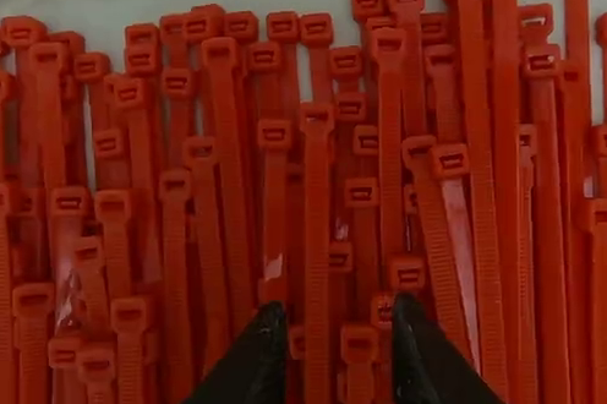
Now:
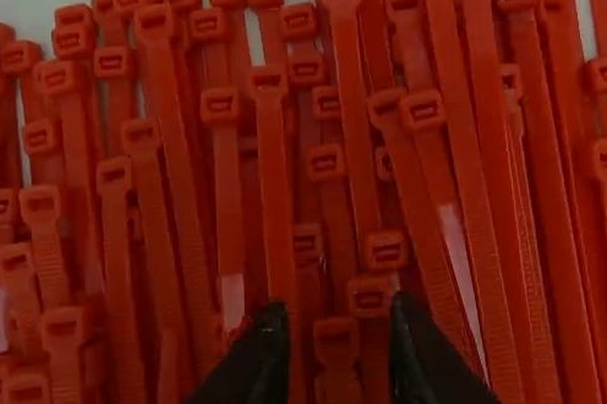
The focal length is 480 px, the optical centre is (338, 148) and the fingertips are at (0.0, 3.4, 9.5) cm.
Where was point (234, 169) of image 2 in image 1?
[281, 190]
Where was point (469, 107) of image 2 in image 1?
[489, 158]
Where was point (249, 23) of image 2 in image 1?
[299, 56]
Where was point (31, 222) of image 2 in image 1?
[103, 221]
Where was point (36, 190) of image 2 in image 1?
[108, 193]
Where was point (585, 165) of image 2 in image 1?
[581, 219]
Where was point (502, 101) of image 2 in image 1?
[518, 156]
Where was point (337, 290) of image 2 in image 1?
[361, 302]
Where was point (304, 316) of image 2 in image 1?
[333, 321]
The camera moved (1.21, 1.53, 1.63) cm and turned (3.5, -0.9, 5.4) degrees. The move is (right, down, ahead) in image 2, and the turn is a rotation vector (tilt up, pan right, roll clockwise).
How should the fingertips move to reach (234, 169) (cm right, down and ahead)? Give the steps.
Same point in image 1: (281, 190)
Lens distortion: small
With the camera's turn undone = (281, 190) rotated by (-3.5, 0.9, -5.4) degrees = (294, 224)
Shift in x = 294 - 234 = 60 px
Pixels from centre = 294 - 338 = -44 px
Depth = (focal length * move right - pixels from centre * move ahead) / shift = (480 * 1.21 - (-44) * 1.63) / 60 = (580.8 - (-71.72)) / 60 = 652.52 / 60 = 10.9 cm
Right of the camera = (x - centre x) * depth / focal length = (234 - 338) * 10.9 / 480 = -2.4 cm
Down from the camera = (y - centre y) * depth / focal length = (169 - 148) * 10.9 / 480 = 0.5 cm
Offset = (right, down, depth) - fingertips = (-2.4, 0.5, 10.9) - (0.0, 3.4, 9.5) = (-2.4, -2.9, 1.4) cm
Would closing now pinch that exact spot? no
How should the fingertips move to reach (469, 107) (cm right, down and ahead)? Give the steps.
Same point in image 1: (489, 158)
Lens distortion: small
With the camera's turn undone = (489, 158) rotated by (-3.5, 0.9, -5.4) degrees = (499, 173)
Shift in y = 173 - 107 = 66 px
Pixels from centre = 173 - 148 = 25 px
Depth = (focal length * move down - pixels from centre * move ahead) / shift = (480 * 1.53 - 25 * 1.63) / 66 = (734.4 - 40.75) / 66 = 693.65 / 66 = 10.5 cm
Right of the camera = (x - centre x) * depth / focal length = (469 - 338) * 10.5 / 480 = 2.9 cm
Down from the camera = (y - centre y) * depth / focal length = (107 - 148) * 10.5 / 480 = -0.9 cm
Offset = (right, down, depth) - fingertips = (2.9, -0.9, 10.5) - (0.0, 3.4, 9.5) = (2.9, -4.3, 1.0) cm
Would closing now pinch that exact spot? no
